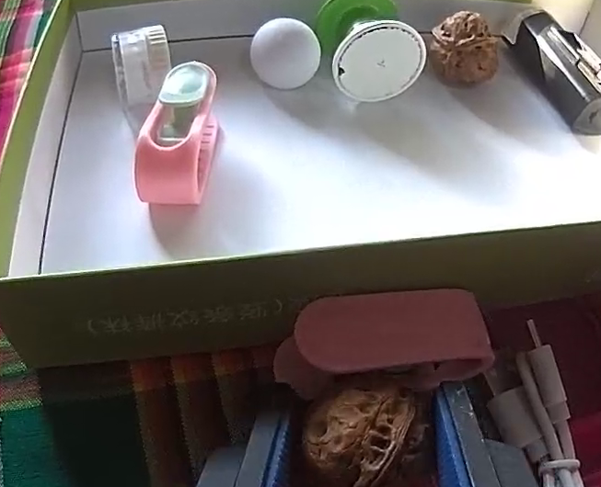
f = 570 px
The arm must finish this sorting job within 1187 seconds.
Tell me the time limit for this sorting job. 1187 seconds
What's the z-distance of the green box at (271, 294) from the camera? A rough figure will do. 12 cm
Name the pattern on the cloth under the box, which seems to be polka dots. The cloth has a plaid pattern, not polka dots.
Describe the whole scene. A shallow green box with a white interior sits on a plaid cloth and holds a pink band, a white ball, a green item with a white disc, a walnut, a clear roll and a black object. In front of the box, another walnut is between the blue-lined jaws of a gripper, with a second pink band just above it. A bundled white cable lies to the right.
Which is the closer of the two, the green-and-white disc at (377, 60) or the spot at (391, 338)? the spot at (391, 338)
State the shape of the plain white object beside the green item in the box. It is round, like a ball.
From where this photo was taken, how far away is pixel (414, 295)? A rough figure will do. 13 cm
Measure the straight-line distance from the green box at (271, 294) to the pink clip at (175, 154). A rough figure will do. 5 cm
